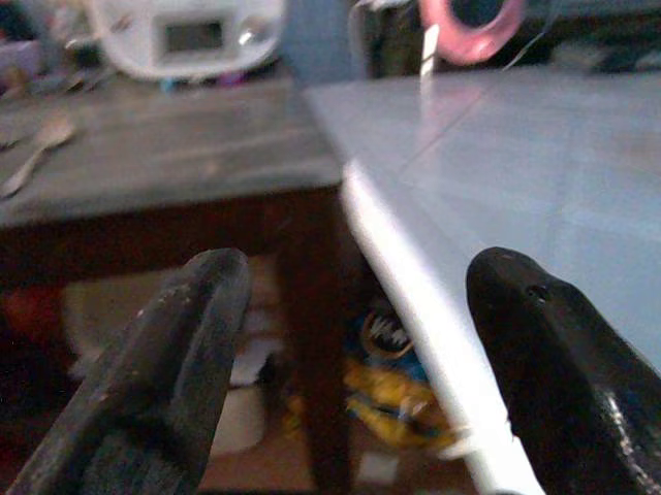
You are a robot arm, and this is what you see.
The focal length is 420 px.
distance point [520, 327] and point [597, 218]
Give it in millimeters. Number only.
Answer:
205
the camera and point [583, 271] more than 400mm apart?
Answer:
No
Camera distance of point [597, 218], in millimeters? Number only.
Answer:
241
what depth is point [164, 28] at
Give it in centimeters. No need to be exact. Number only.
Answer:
64
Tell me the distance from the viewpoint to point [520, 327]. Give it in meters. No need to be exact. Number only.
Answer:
0.08
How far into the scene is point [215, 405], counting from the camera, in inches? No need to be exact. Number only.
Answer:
3
